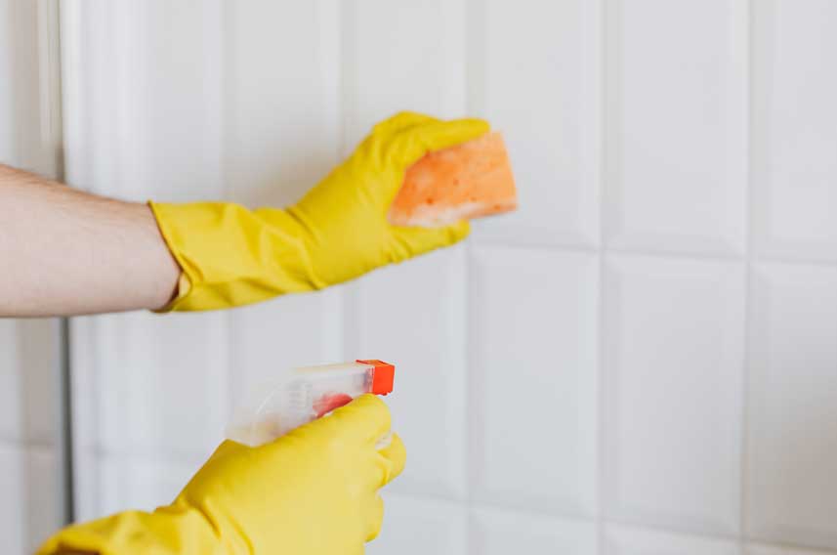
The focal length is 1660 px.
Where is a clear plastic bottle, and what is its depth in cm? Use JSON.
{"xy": [306, 399], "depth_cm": 104.8}
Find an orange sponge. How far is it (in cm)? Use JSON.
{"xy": [456, 185], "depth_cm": 119.7}
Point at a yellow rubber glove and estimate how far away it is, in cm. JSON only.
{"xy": [311, 224], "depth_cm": 120.4}
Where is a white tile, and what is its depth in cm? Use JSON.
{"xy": [673, 391], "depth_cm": 120.2}
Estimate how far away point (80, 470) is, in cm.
139.2
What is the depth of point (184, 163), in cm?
133.3
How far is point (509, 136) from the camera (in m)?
1.219
